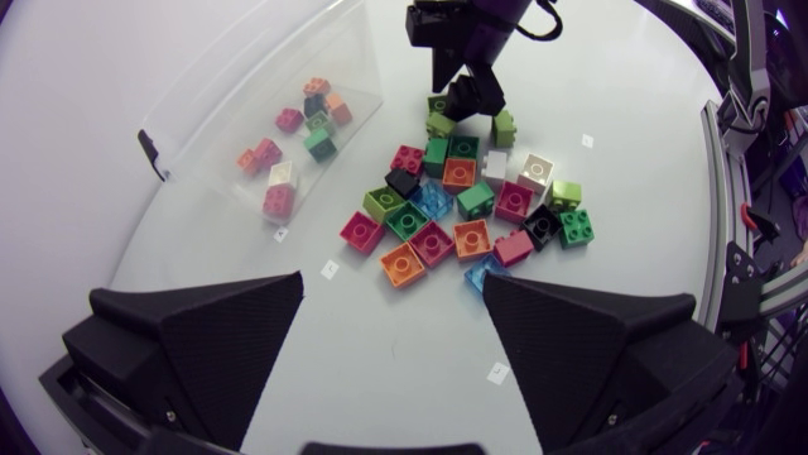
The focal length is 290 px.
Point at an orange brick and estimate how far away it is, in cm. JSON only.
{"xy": [402, 266], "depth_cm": 26.5}
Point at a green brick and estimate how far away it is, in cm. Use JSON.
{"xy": [475, 200], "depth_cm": 25.8}
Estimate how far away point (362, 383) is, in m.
0.23
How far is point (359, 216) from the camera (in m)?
0.29
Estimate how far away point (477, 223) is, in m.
0.26
